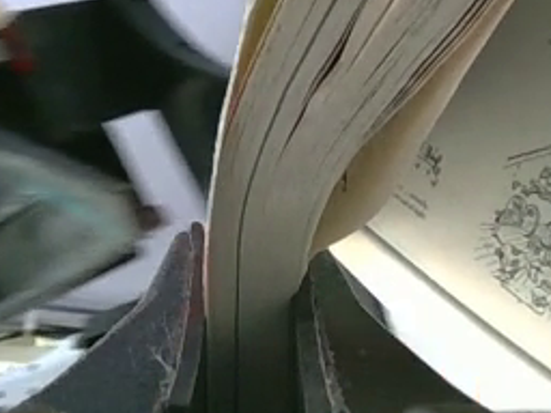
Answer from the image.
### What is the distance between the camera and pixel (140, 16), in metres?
0.319 metres.

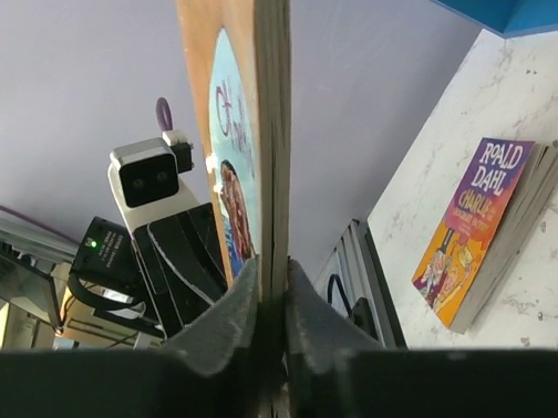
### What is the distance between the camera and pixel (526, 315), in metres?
0.374 metres.

